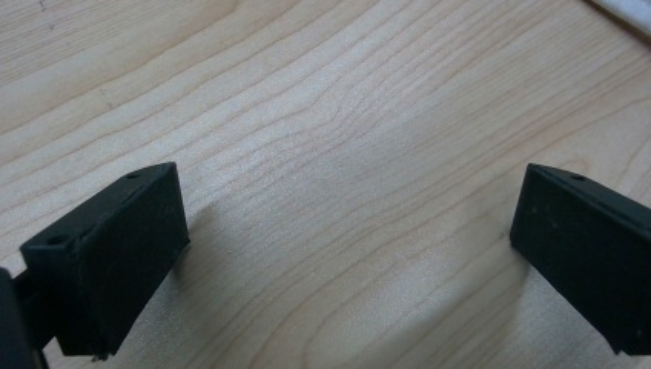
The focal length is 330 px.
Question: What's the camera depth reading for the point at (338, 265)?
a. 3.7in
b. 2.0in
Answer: a

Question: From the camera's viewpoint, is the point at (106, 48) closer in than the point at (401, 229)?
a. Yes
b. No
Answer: b

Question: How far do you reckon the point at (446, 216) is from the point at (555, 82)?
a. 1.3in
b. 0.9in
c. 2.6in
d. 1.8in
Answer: c

